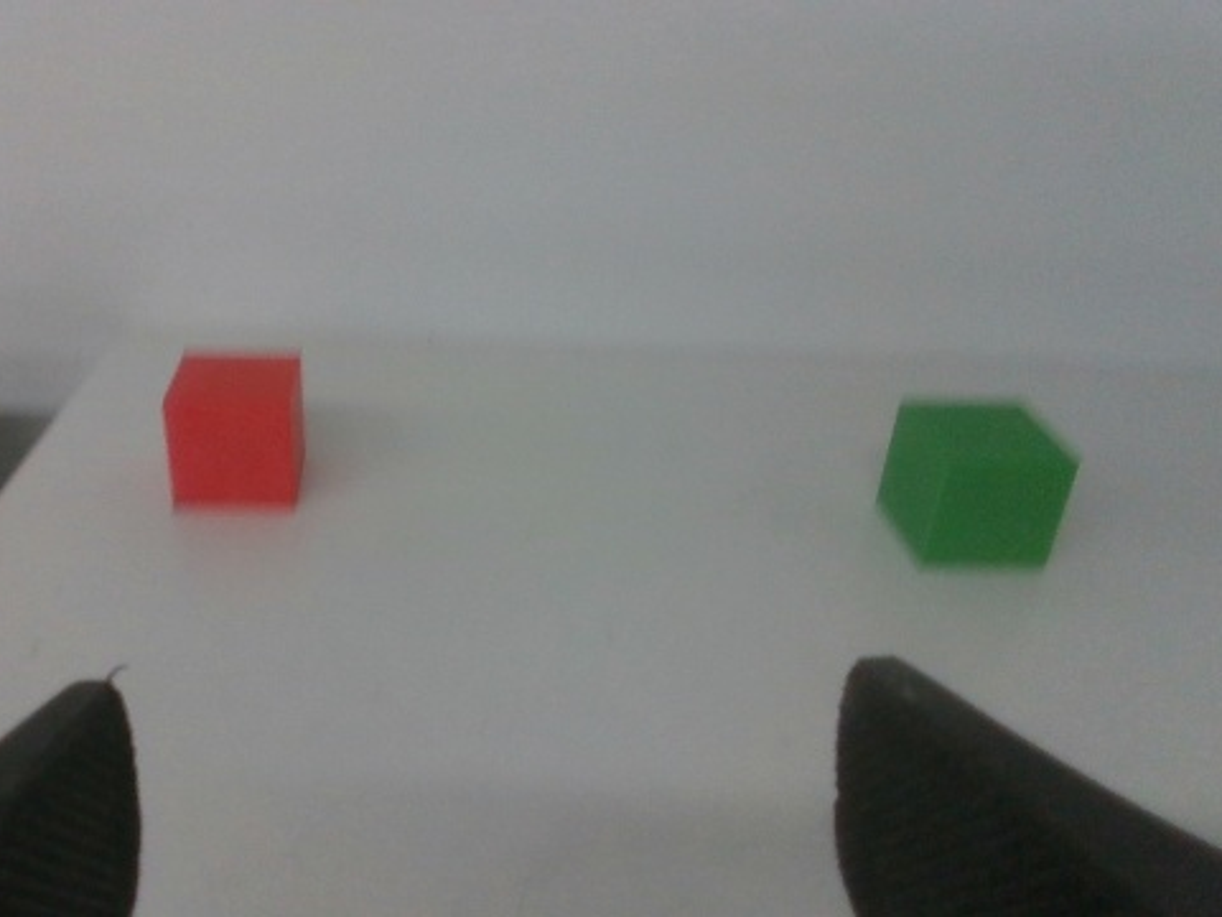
If you listed the objects in the order a Hebrew reader scans a line, which comes last, the red cube at 235,447 or the green cube at 976,467?
=> The red cube
Which way would you flick the green cube at 976,467, left or right from the camera's view, to widen its gap to the red cube at 235,447?
=> Right
